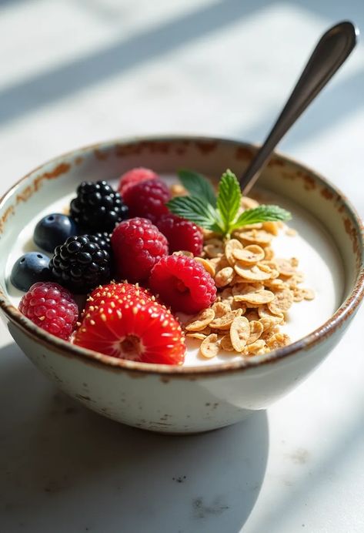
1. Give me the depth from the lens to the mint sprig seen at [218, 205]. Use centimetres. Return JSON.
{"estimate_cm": 39.3}
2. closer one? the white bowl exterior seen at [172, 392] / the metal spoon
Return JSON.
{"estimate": "white bowl exterior"}
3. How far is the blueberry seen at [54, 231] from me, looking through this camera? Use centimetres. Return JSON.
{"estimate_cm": 38.6}
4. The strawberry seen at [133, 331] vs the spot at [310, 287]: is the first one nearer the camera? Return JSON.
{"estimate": true}
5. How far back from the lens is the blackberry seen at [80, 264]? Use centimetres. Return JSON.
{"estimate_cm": 35.7}
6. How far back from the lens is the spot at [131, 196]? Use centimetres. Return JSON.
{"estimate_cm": 40.5}
